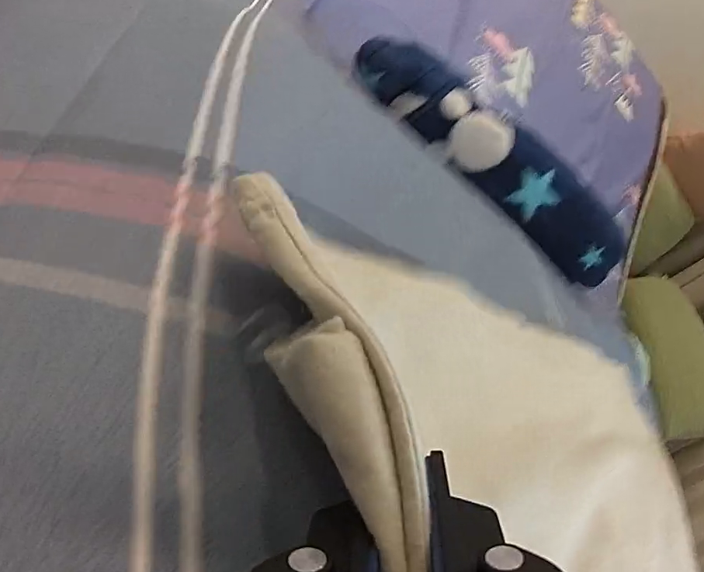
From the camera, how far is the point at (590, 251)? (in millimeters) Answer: 468 mm
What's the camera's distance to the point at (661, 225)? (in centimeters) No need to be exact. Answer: 129 cm
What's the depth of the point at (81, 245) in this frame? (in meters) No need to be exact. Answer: 0.14 m
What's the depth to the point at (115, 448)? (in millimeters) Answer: 108 mm
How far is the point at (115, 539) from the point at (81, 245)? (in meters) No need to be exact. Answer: 0.09 m
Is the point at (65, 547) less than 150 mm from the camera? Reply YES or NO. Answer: YES
